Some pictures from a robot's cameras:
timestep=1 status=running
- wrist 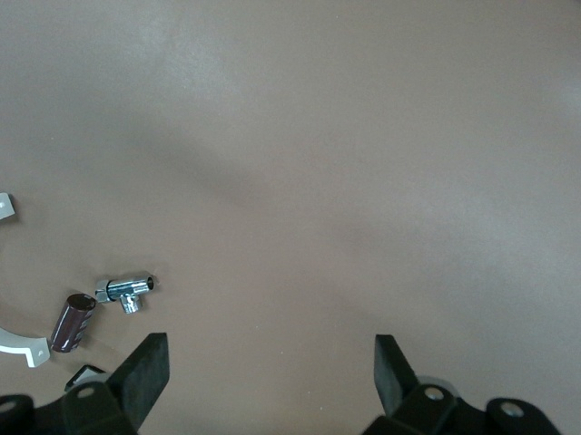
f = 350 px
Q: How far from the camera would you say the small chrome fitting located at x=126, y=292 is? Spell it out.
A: fifteen inches
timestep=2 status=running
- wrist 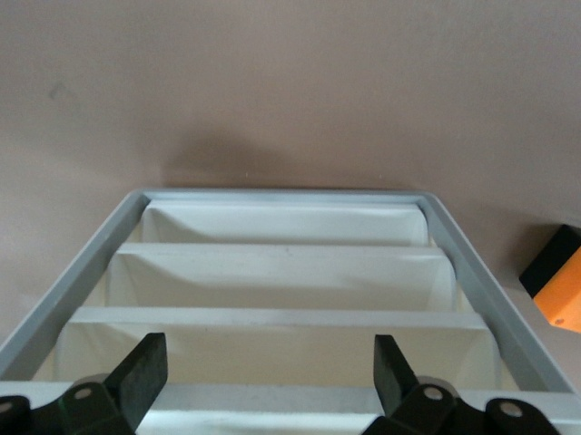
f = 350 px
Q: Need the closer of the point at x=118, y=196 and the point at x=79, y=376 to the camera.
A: the point at x=79, y=376
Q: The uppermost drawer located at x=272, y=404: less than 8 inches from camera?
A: yes
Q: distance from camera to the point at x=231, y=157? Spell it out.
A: thirteen inches
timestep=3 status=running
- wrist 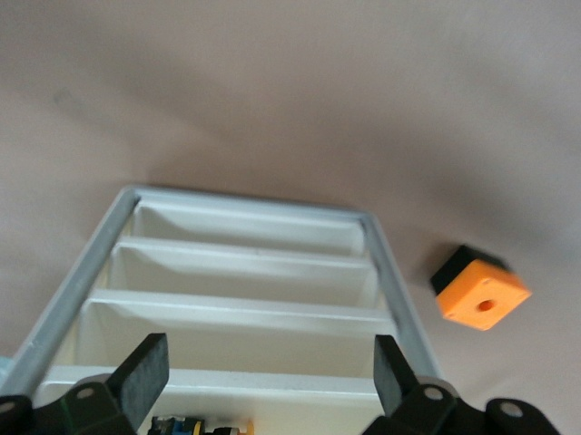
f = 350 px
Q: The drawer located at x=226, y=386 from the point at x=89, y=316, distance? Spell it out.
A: five inches
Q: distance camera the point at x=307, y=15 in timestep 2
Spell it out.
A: ten inches
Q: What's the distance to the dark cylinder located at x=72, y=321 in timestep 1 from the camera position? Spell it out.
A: fifteen inches
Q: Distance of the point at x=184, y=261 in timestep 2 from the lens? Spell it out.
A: eleven inches
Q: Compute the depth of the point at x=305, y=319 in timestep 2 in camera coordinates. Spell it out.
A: eight inches
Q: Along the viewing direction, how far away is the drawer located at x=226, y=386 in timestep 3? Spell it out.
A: nine inches
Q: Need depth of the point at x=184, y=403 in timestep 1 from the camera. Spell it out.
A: seventeen inches
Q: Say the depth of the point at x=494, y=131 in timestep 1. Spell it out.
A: thirteen inches
